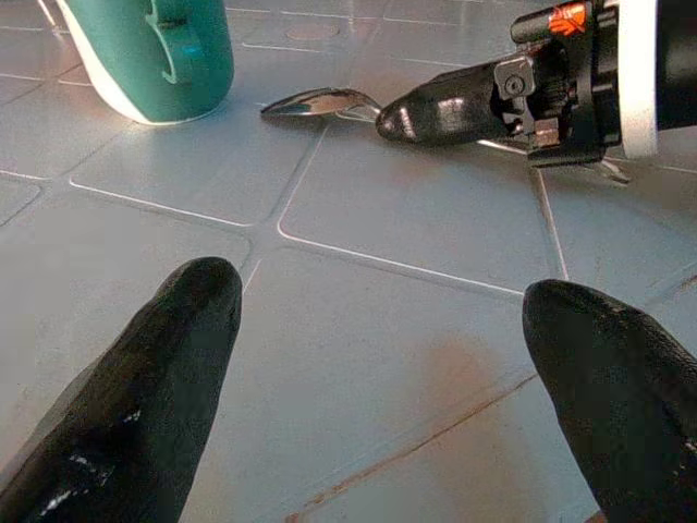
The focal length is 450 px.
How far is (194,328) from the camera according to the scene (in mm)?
74

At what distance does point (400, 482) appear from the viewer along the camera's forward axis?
0.101m

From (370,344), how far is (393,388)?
0.016 metres

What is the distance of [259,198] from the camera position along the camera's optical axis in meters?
0.187

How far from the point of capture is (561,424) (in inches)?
3.30

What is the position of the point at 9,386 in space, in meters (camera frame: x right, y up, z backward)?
(-0.096, -0.036, -0.123)

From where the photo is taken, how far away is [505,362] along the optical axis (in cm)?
12.3

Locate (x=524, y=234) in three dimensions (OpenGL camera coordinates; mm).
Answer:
(65, 9, -163)

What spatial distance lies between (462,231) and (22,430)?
5.85 inches

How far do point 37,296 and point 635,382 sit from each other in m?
0.171

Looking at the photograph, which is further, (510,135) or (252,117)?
(252,117)

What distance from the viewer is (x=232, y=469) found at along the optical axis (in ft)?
0.342

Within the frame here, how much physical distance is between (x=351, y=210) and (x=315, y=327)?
0.061 m

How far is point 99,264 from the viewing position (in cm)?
15.9

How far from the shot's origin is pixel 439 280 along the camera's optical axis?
14.8cm

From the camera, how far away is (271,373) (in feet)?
0.404

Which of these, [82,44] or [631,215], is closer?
[631,215]

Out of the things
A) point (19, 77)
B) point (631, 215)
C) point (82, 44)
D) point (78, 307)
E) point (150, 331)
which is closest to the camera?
point (150, 331)

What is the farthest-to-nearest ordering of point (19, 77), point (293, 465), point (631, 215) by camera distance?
point (19, 77)
point (631, 215)
point (293, 465)

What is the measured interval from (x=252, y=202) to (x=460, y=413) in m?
0.120

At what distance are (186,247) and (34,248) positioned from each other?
60 mm

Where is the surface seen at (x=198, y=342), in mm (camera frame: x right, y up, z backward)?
(-26, -14, -76)

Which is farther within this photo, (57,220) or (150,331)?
(57,220)
